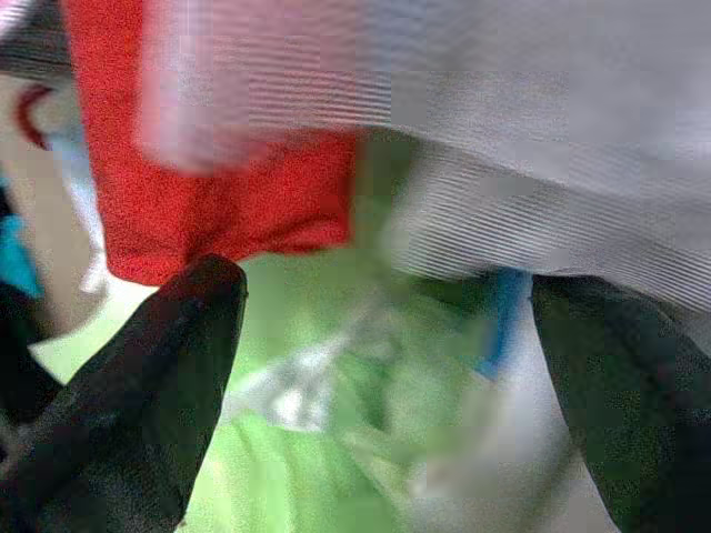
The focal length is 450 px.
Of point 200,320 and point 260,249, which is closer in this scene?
point 200,320

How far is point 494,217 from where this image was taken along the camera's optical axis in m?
0.077

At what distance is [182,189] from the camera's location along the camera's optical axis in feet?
0.286

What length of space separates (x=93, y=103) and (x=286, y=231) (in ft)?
0.148

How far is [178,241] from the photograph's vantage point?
0.093m

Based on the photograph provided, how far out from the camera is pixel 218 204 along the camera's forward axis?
94 mm

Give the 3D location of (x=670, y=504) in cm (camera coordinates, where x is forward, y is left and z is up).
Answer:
(6.1, -4.2, -3.2)

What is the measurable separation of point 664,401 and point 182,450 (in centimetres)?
6.9

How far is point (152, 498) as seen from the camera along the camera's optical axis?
64mm

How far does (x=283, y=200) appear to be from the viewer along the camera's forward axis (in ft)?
0.327

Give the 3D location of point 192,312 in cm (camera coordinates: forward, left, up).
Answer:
(7.1, 2.6, -0.8)

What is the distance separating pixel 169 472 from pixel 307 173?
61 mm

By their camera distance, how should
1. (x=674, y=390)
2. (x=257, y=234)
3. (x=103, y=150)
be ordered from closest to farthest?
(x=674, y=390) < (x=103, y=150) < (x=257, y=234)

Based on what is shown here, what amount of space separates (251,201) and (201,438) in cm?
4.8

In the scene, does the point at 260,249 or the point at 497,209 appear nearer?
the point at 497,209

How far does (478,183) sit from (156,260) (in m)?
0.066

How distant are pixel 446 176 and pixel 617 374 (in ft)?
0.133

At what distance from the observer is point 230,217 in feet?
0.322

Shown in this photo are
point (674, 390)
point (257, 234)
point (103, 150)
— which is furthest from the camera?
point (257, 234)

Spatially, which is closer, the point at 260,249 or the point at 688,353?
the point at 688,353

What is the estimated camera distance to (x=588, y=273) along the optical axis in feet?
0.270

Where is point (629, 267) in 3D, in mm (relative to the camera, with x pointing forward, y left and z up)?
(81, -49, -1)

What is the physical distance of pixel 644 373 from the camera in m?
0.063
